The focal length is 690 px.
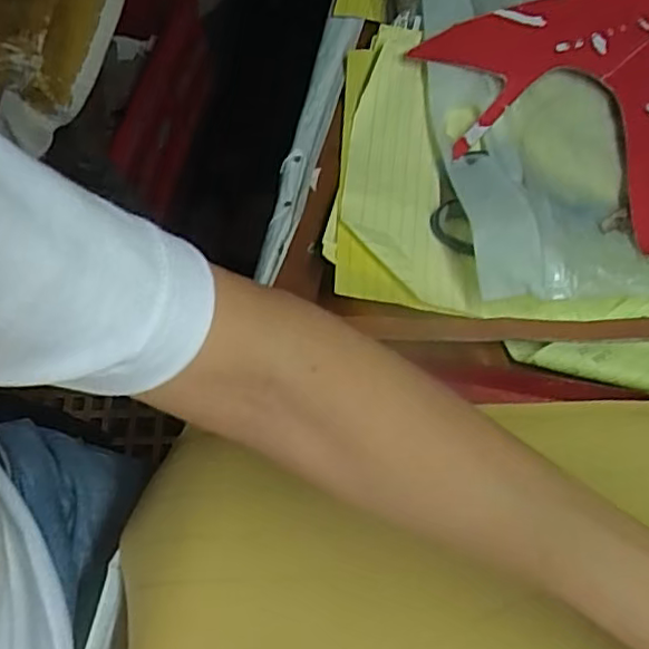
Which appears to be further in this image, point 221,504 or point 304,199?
point 304,199

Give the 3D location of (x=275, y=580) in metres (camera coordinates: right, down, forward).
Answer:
(-0.024, 0.123, 0.341)

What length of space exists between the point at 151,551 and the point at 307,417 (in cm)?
15.4

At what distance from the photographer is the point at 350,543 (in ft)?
1.12

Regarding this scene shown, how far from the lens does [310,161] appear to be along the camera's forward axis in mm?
482

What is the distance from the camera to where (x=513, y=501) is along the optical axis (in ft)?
0.89

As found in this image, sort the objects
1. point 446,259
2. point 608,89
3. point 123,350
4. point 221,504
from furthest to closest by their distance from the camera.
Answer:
point 608,89 → point 446,259 → point 221,504 → point 123,350

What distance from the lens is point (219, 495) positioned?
0.36 meters

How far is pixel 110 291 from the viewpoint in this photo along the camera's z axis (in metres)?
0.20

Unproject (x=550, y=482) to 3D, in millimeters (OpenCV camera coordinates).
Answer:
(89, 62, 276)

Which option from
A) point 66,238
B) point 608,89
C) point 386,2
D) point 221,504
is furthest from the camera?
point 386,2

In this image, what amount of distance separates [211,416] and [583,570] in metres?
0.15

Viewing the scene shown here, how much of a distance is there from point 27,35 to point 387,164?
37.8 centimetres

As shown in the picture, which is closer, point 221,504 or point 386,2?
point 221,504

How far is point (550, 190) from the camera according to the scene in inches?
17.96

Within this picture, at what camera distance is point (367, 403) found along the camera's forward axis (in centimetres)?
26.5

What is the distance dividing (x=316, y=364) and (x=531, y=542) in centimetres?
10.7

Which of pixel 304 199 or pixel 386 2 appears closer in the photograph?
pixel 304 199

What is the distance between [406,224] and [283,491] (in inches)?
7.76

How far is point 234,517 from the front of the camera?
358 millimetres

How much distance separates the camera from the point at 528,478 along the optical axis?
273 millimetres

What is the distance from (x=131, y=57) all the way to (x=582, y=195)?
108.5 centimetres

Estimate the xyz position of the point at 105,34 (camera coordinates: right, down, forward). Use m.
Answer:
(-0.238, -0.315, 0.724)
